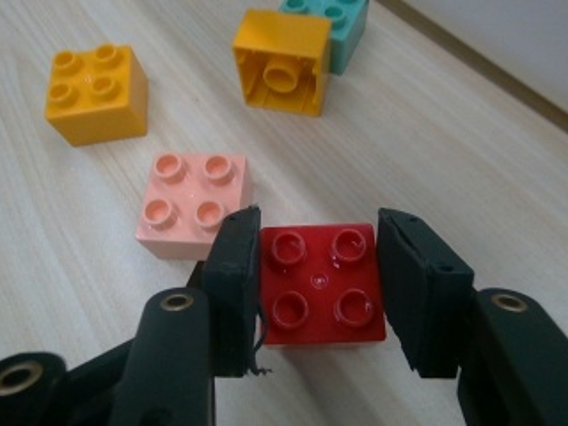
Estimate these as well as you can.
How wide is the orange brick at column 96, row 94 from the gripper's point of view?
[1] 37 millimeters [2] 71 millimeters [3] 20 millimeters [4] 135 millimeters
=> 1
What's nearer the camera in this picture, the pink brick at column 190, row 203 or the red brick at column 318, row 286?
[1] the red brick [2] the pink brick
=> 1
